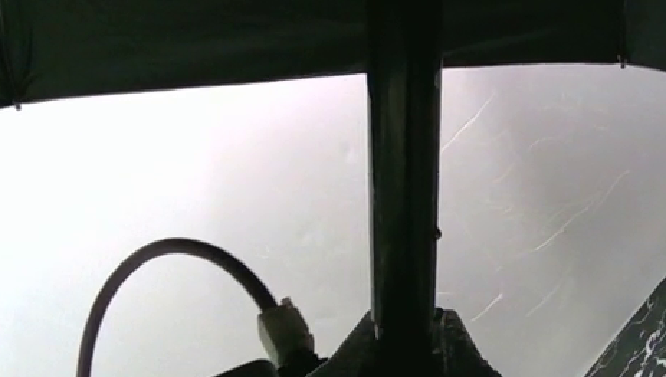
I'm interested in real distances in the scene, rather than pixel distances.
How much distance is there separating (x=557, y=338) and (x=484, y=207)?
0.736 ft

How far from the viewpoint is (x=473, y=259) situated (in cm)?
79.0

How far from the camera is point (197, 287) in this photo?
769 millimetres

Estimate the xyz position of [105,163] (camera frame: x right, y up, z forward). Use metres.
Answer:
(-0.243, 0.025, 0.738)

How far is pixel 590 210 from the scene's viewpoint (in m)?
0.789

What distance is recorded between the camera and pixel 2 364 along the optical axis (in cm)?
77.3

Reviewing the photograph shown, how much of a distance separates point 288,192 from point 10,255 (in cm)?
30.9

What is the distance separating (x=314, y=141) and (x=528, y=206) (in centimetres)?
28.4

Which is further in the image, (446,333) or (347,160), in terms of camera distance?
(347,160)

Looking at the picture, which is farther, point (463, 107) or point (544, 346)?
point (544, 346)

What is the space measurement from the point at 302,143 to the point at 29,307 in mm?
360

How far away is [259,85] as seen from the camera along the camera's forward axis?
0.734 m

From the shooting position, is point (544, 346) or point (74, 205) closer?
point (74, 205)

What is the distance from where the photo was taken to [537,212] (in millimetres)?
783

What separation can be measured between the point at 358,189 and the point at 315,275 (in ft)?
0.392

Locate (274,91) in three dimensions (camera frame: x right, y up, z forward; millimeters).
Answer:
(-62, 107, 735)

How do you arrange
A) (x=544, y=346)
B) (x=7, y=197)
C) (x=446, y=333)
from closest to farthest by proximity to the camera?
(x=446, y=333)
(x=7, y=197)
(x=544, y=346)

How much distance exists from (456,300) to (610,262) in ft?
0.732

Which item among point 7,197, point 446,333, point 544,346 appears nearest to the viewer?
point 446,333

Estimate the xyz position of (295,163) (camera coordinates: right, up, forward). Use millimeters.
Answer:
(-40, 28, 751)

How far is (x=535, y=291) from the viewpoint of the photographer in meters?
0.804

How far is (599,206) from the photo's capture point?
78.8 centimetres

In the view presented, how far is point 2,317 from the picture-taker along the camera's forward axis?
76.2 centimetres
